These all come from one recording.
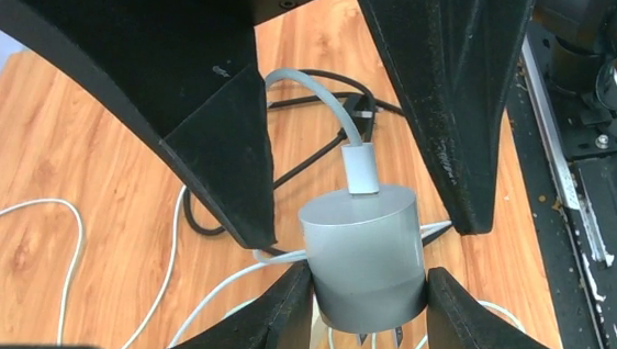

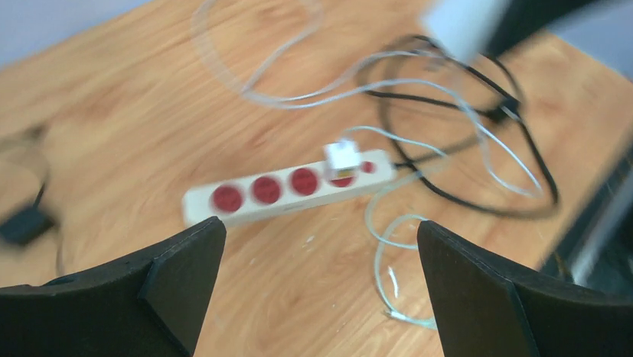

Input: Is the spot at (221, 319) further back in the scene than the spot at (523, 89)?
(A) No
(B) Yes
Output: A
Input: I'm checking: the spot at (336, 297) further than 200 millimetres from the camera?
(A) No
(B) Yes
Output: B
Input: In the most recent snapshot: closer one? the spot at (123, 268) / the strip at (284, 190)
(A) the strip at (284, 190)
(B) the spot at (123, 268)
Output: B
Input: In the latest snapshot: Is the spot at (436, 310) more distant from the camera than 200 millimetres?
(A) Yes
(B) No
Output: B
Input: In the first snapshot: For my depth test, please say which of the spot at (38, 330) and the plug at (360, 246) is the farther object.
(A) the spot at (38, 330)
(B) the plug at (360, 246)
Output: A
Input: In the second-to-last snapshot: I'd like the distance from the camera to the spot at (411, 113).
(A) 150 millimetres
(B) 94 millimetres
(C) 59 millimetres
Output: B
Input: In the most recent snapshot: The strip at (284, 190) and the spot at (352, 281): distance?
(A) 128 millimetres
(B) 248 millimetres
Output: A
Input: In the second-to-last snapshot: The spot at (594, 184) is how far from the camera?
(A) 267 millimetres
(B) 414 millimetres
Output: B
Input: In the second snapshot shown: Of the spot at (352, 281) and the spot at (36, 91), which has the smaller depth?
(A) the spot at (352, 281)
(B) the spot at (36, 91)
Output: A
